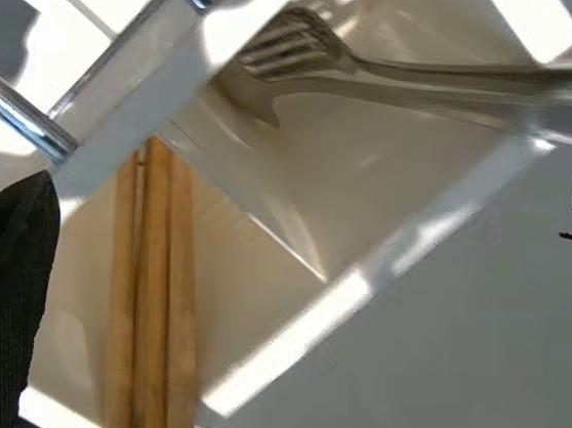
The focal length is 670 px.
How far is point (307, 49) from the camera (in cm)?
23.6
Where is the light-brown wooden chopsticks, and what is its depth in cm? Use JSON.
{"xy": [149, 364], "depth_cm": 18.3}
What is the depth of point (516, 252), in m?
0.21
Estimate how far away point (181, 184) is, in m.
0.23
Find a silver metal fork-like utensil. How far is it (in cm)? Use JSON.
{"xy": [537, 92], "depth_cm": 15.3}
